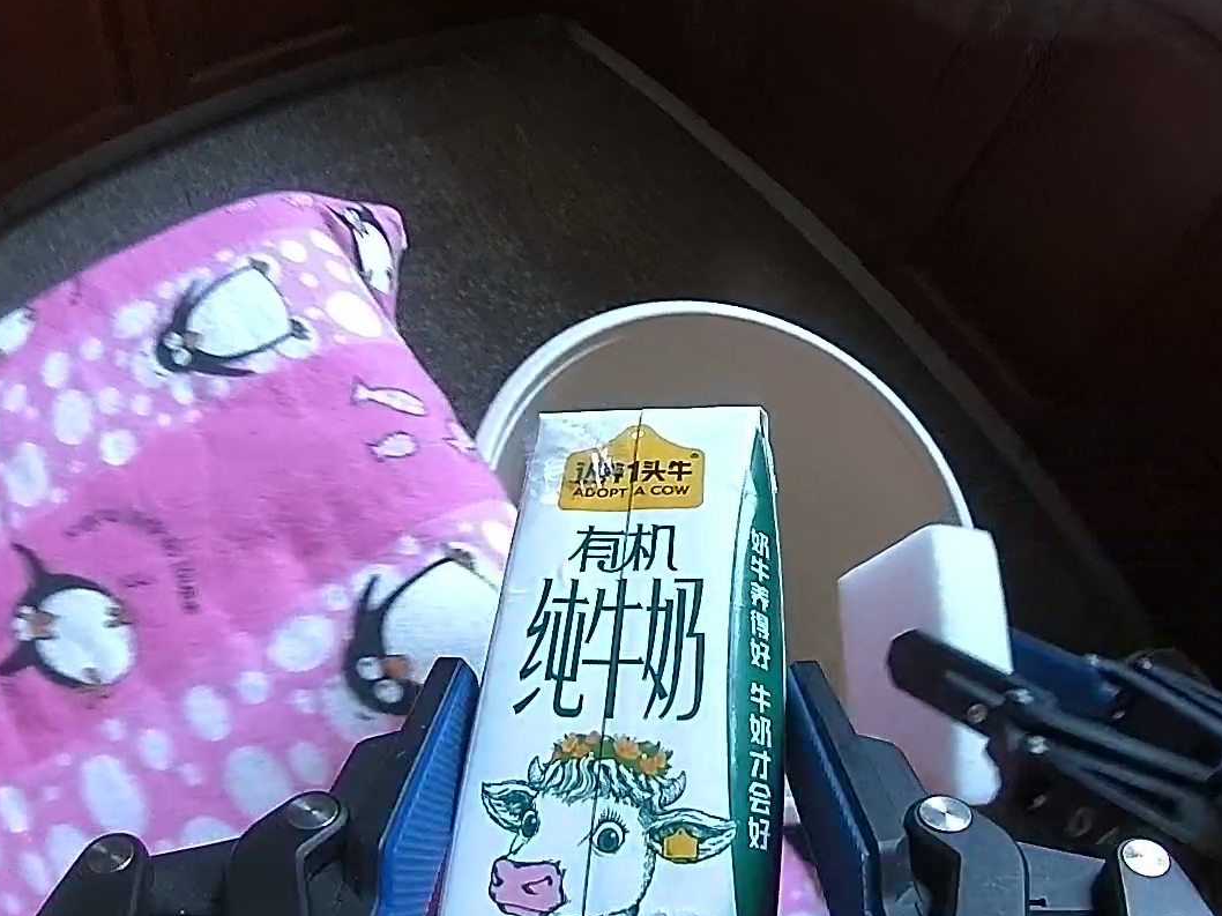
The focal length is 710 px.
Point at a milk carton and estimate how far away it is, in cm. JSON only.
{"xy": [608, 908], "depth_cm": 8.5}
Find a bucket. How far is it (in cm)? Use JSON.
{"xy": [864, 476], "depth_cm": 41.4}
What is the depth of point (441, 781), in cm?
9.3
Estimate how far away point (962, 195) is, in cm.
82.9
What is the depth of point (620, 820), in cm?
9.1
